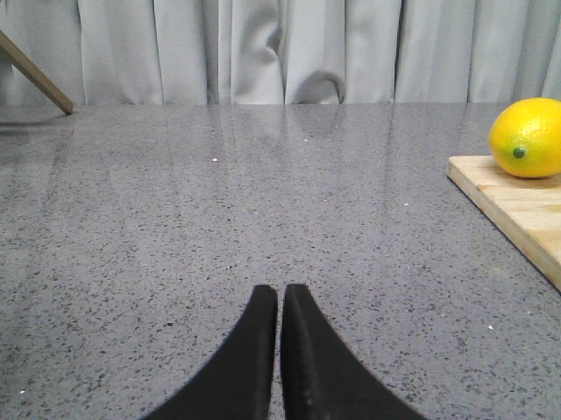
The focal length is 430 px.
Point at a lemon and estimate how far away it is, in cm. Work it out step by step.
Location: (527, 137)
Edge pixels: (524, 99), (524, 177)
Apparent size = 177 - 99 = 78 px
Physical size: about 6.5 cm
Depth = focal length * physical size / apparent size = 430 * 6.5 / 78 = 35.8 cm
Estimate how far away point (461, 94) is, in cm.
71.7
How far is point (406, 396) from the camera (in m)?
0.189
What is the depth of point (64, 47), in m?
0.686
